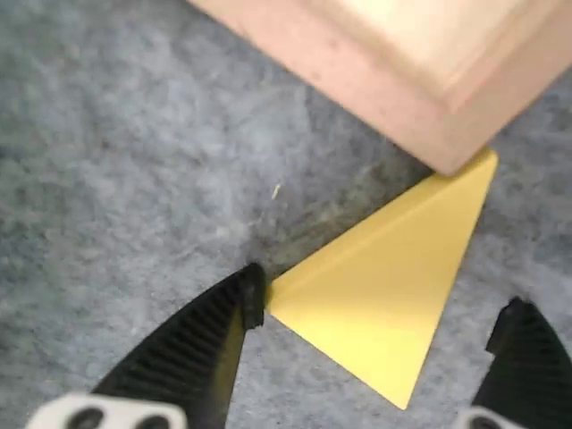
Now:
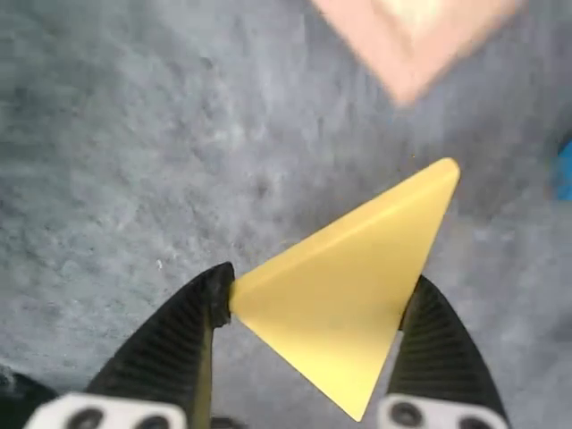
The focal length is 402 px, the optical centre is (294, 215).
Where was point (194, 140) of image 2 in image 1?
[187, 245]
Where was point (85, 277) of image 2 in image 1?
hidden
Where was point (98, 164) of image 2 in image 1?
[90, 284]
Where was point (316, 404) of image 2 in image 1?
out of view
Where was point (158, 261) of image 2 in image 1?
hidden
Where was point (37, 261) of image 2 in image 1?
[60, 375]
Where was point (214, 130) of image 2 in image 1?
[207, 230]
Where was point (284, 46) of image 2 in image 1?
[268, 126]
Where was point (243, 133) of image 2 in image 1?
[242, 226]
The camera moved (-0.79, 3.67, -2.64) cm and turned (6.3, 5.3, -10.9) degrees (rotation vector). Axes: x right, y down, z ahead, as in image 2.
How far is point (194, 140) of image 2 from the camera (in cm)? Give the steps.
Match in image 1: (187, 245)
Lens distortion: small
Without the rotation = (187, 245) rotated by (-6.3, -5.3, 10.9) degrees = (136, 266)
Disparity in y = 266 - 140 = 126 px
Pixels from centre = 266 - 215 = 51 px
Depth = (focal length · move down - pixels from centre · move ahead) / disparity = (402 · 3.67 - 51 · (-2.64)) / 126 = (1475.34 - (-134.64)) / 126 = 1609.98 / 126 = 12.8 cm
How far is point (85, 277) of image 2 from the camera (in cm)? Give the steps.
Match in image 1: hidden, so can't triangulate
Depth by eye ≈ 16.0 cm
